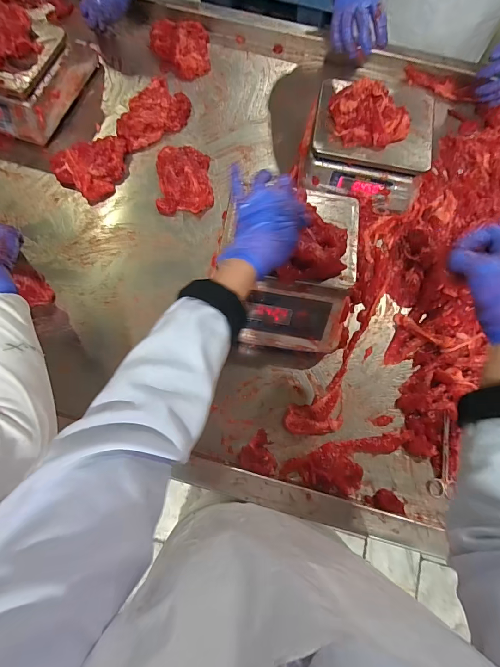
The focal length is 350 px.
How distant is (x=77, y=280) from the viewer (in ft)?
2.15

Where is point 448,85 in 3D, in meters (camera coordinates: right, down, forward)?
(0.470, -0.586, 0.822)

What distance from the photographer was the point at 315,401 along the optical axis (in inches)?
23.39

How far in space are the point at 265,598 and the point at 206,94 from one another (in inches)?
37.35

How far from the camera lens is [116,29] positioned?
2.809 feet

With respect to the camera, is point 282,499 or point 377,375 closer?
point 282,499

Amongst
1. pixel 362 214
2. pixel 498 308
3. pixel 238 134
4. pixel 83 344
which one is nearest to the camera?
pixel 498 308

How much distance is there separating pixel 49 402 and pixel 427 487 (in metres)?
0.56

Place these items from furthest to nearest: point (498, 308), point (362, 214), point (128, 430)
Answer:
point (362, 214), point (498, 308), point (128, 430)

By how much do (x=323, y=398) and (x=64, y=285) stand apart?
1.695 feet

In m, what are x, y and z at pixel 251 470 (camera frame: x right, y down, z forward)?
(0.003, 0.216, 0.550)

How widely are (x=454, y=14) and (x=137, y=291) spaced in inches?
35.00

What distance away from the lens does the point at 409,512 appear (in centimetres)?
54.4

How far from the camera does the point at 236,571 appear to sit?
23.1 cm

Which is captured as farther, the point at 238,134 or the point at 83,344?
the point at 238,134

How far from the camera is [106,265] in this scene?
2.194ft

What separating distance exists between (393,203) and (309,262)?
0.34 m

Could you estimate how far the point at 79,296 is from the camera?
2.103 ft

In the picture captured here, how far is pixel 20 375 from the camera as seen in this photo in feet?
1.19

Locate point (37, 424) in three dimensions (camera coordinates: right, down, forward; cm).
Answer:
(-22.0, 9.4, 36.0)

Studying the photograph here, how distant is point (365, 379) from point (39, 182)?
75.5 cm

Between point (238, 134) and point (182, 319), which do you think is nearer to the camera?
point (182, 319)

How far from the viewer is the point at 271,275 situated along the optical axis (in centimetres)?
50.1
